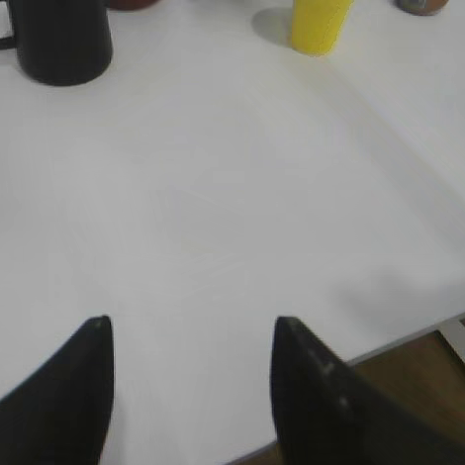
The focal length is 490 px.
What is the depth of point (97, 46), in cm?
44.6
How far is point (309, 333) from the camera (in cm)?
10.6
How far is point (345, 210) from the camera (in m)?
0.366
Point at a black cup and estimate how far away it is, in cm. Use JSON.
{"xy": [63, 41], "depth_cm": 42.4}
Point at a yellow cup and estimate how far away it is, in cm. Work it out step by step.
Location: (320, 26)
Edges: (291, 28), (342, 28)
Span in pixels = 342 - 291 = 51 px
Physical span ≈ 4.8 cm
Depth = focal length · physical span / span in pixels = 490 · 4.8 / 51 = 46.1 cm
